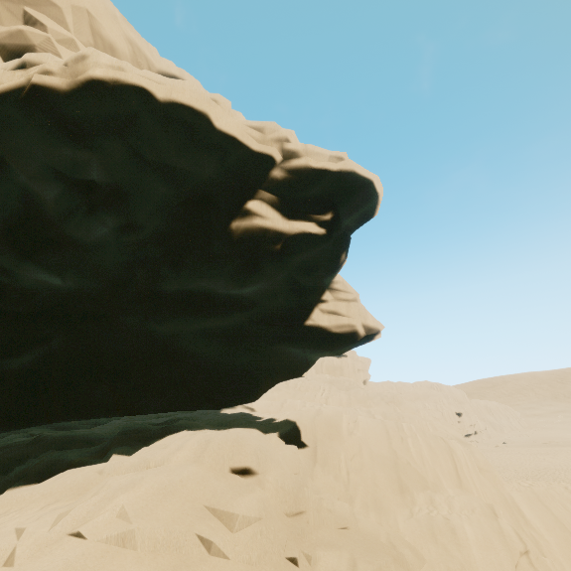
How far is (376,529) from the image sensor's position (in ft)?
25.3

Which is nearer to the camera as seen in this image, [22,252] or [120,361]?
[22,252]

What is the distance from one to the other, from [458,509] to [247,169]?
12346mm

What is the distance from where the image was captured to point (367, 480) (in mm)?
10949

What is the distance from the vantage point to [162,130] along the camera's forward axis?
735cm

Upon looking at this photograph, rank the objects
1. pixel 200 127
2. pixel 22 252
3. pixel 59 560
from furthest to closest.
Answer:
pixel 22 252, pixel 200 127, pixel 59 560

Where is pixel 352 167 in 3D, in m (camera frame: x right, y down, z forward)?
(1.92, -3.39, 9.13)

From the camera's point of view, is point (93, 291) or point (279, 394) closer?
point (93, 291)

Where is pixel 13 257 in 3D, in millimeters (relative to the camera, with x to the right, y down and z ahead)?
(-6947, -712, 8218)

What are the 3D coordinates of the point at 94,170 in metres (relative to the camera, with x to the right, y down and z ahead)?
(-4.47, -2.71, 7.56)

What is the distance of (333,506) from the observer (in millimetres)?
6932

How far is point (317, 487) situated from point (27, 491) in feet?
22.2

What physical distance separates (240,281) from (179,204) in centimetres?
263

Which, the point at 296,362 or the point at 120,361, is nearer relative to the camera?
the point at 120,361

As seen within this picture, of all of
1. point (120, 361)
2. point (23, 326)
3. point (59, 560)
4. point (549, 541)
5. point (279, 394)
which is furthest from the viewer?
point (279, 394)

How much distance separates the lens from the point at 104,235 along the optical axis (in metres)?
8.61

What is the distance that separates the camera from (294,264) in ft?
31.3

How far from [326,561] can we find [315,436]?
6.57 m

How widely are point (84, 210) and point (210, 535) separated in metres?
7.47

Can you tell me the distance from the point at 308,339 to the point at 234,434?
435 cm

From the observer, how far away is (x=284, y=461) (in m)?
8.80

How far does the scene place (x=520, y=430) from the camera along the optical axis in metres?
69.4

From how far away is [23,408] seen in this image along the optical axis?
9.50m
